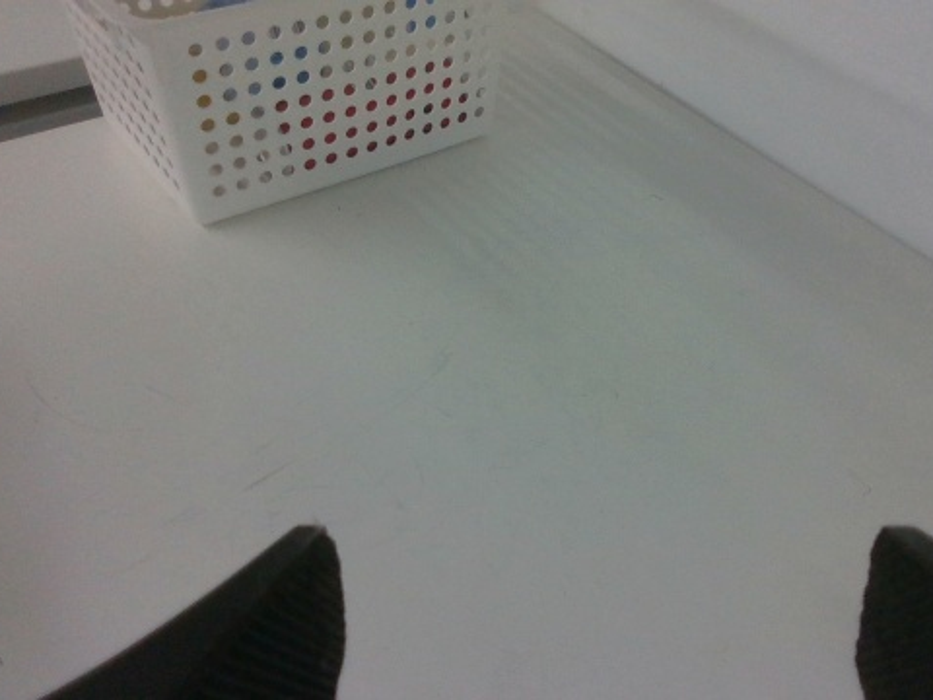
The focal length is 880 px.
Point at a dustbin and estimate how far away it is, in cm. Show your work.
Pixel: (290, 117)
Edges: (103, 112), (488, 112)
Span in the image = 488 - 103 = 385 px
Physical span ≈ 27.3 cm
Distance from the camera = focal length × physical span / span in the image = 880 × 27.3 / 385 = 62.4 cm
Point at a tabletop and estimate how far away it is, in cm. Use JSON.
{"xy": [582, 448], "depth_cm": 48.7}
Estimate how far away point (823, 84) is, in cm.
65.6
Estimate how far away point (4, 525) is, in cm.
41.4
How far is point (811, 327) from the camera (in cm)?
58.2
